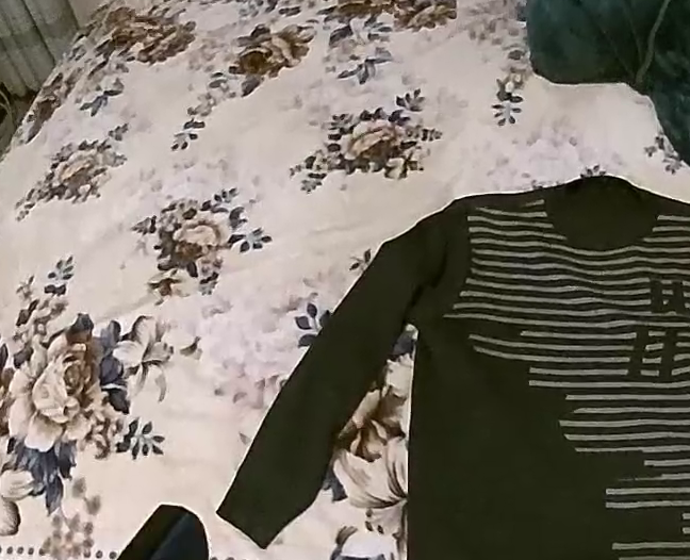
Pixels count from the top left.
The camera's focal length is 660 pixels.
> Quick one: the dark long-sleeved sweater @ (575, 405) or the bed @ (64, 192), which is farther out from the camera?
That's the bed.
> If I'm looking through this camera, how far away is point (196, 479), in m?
Looks like 0.744 metres.
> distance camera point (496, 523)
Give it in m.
0.653 metres from the camera.
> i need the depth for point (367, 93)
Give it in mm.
1076 millimetres, roughly.
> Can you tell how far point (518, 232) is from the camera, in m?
I'd say 0.869 metres.
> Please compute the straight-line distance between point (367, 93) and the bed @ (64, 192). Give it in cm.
The distance is about 55.9 centimetres.
